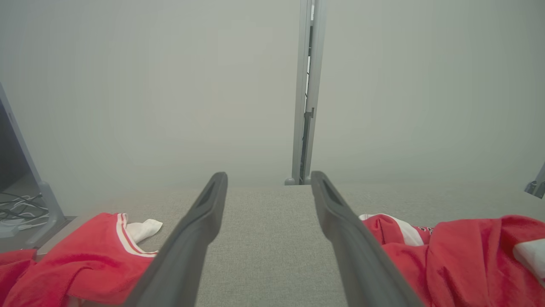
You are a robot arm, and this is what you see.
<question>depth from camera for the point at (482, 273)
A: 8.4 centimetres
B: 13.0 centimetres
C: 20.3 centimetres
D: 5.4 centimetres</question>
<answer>C</answer>
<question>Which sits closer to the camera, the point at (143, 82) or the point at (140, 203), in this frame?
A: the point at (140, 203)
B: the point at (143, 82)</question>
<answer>A</answer>
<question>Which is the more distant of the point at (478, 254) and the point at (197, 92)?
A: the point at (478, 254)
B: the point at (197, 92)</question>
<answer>B</answer>
